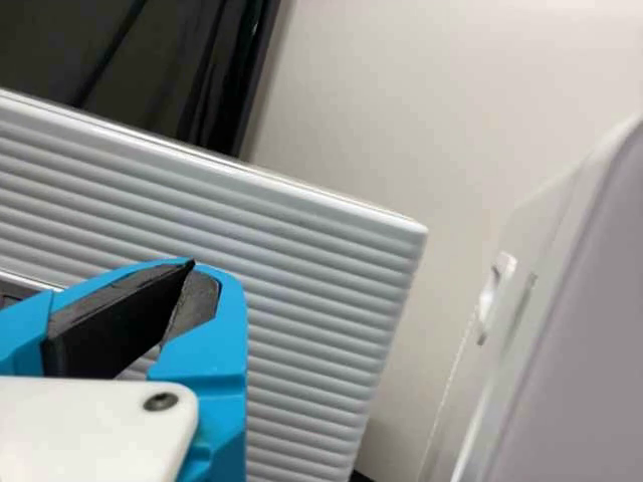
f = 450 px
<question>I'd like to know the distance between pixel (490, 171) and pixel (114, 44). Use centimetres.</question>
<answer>40.7 centimetres.</answer>
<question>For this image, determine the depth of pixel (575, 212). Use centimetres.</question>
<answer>13.5 centimetres.</answer>
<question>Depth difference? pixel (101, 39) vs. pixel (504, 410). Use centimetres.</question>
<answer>28.8 centimetres.</answer>
